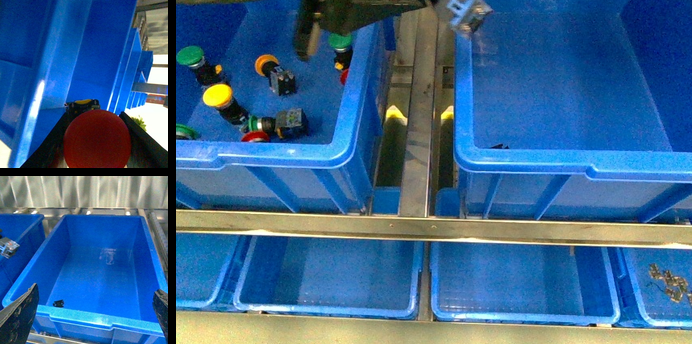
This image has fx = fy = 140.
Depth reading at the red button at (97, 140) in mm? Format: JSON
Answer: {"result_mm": 69}
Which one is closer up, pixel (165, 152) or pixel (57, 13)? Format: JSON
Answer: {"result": "pixel (165, 152)"}
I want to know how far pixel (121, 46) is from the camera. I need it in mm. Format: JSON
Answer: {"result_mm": 490}
